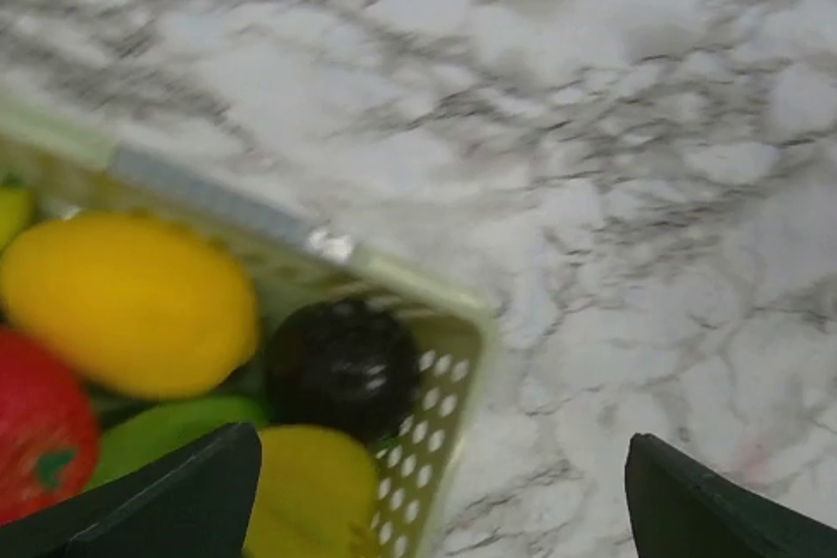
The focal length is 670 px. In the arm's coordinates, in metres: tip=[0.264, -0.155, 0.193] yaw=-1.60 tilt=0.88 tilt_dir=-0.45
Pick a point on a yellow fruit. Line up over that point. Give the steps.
Yellow fruit: at (146, 305)
Where the gripper would land: (310, 388)
Error right in the image ≈ -0.056 m
Error up in the image ≈ 0.032 m
Image right, in the arm's axes = (cos(yaw), sin(yaw)) = (cos(-1.60), sin(-1.60)) = (-0.029, -1.000)
Image up, in the arm's axes = (-sin(yaw), cos(yaw)) = (1.000, -0.029)
Move = error right * image right + error up * image up = -0.056 * (-0.029, -1.000) + 0.032 * (1.000, -0.029) = (0.034, 0.055) m
New position = tip + move = (0.264, -0.155) + (0.034, 0.055) = (0.298, -0.100) m
Length of the move = sqrt(0.034^2 + 0.055^2) = 0.065 m
Lined up already (within 0.02 m)? 0.065 >= 0.02, so no
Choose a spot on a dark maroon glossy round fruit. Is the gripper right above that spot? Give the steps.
Dark maroon glossy round fruit: at (341, 363)
Where the gripper would land: (310, 388)
Error right in the image ≈ 0.011 m
Error up in the image ≈ 0.009 m
Image right, in the arm's axes = (cos(yaw), sin(yaw)) = (cos(-1.60), sin(-1.60)) = (-0.029, -1.000)
Image up, in the arm's axes = (-sin(yaw), cos(yaw)) = (1.000, -0.029)
Move = error right * image right + error up * image up = 0.011 * (-0.029, -1.000) + 0.009 * (1.000, -0.029) = (0.009, -0.011) m
New position = tip + move = (0.264, -0.155) + (0.009, -0.011) = (0.273, -0.166) m
Length of the move = sqrt(0.009^2 + (-0.011)^2) = 0.014 m
Lined up (within 0.02 m)? 0.014 < 0.02, so yes
